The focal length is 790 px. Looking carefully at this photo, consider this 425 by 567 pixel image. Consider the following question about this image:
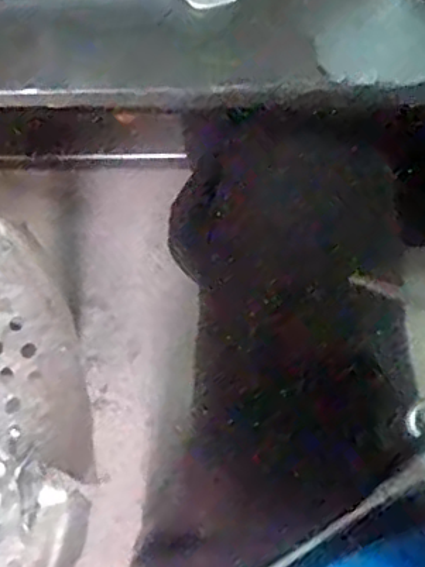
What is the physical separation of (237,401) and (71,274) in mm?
512

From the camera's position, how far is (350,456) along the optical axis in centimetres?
44.5

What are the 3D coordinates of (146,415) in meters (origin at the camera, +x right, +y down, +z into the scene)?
(-0.077, 0.151, 0.932)

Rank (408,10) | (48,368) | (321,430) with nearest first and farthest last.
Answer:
1. (408,10)
2. (321,430)
3. (48,368)

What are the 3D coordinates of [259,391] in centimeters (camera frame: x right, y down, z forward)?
(2.7, 6.1, 46.2)

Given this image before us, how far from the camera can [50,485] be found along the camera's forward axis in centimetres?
50.6

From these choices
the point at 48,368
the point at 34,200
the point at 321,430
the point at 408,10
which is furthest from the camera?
the point at 34,200

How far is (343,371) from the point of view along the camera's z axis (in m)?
0.453

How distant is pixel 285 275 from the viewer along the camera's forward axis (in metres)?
0.466

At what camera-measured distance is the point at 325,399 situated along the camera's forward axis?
454 mm

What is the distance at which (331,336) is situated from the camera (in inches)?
18.00

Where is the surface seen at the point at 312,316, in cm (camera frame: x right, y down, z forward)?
(5.8, 1.9, 46.1)

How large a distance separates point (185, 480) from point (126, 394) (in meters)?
0.482

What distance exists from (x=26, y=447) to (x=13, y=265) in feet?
0.401

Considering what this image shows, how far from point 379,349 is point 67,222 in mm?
567

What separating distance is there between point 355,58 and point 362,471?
22.1cm

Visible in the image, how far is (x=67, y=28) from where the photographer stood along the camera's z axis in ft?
1.214

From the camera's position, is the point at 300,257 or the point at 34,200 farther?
the point at 34,200

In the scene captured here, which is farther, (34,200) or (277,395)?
(34,200)

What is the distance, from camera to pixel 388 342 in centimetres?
45.2

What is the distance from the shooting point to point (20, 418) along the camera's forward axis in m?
0.534

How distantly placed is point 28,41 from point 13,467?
0.287 metres
